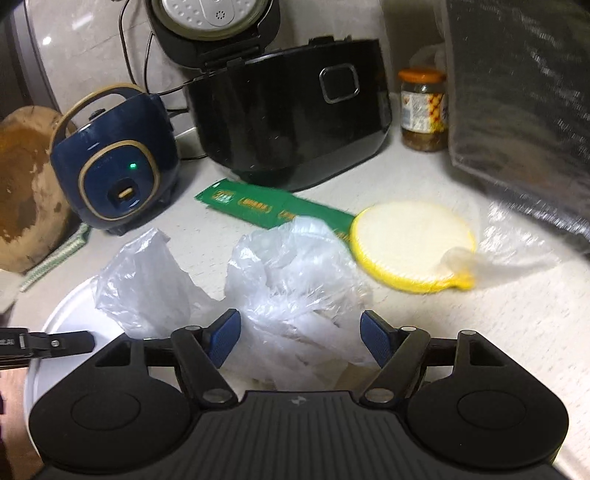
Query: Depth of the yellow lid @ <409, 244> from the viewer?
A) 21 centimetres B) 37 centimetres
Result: A
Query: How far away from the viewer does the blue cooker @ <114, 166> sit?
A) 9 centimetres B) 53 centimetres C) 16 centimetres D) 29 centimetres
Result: D
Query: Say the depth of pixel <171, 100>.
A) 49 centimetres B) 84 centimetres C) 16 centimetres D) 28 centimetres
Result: A
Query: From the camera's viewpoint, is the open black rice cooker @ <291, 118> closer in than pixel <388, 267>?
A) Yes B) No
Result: B
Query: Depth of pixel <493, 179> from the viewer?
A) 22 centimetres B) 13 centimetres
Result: A
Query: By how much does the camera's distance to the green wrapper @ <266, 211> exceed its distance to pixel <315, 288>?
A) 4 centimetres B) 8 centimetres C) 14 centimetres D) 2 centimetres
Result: C
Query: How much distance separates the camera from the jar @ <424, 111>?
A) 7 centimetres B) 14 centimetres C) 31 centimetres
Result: C
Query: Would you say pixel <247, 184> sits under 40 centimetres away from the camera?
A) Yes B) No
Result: A
